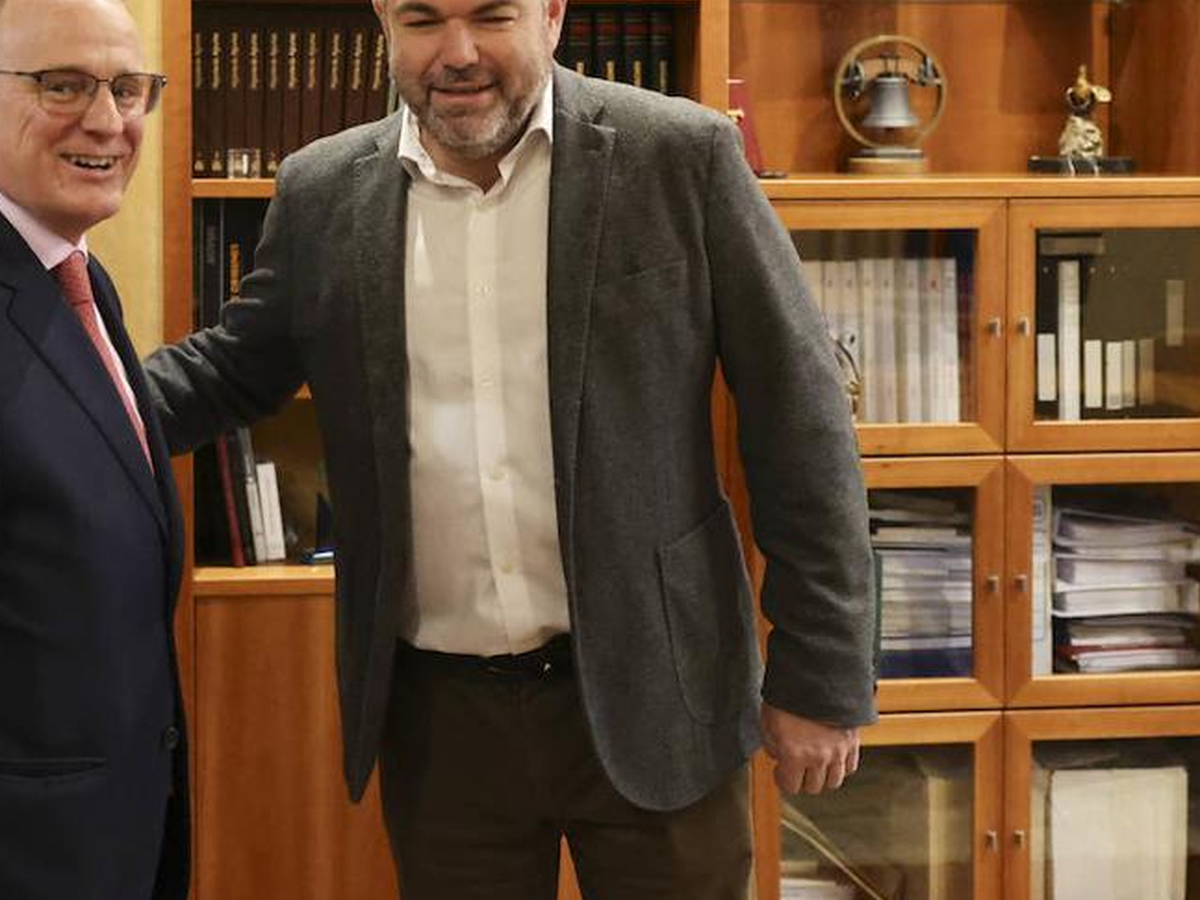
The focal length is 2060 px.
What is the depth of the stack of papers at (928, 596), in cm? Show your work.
Edge pixels: (920, 490), (929, 678)
Physical span ≈ 33.5 cm
Apparent span = √((929 − 920)² + (678 − 490)²) = 188 px
Depth = focal length × physical span / apparent span = 2060 × 33.5 / 188 = 367.1 cm
